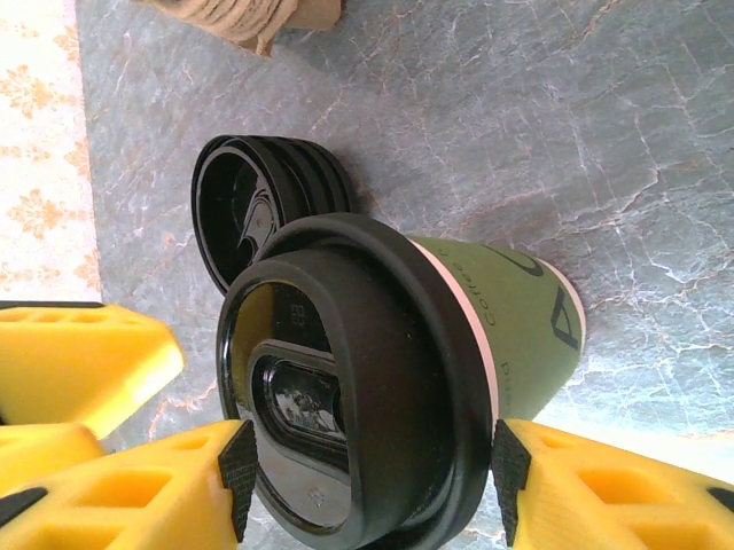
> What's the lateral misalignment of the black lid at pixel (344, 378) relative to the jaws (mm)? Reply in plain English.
Should be 6 millimetres to the left.
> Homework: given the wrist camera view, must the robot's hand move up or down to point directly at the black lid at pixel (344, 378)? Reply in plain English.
Shift up, then it points at the black lid at pixel (344, 378).
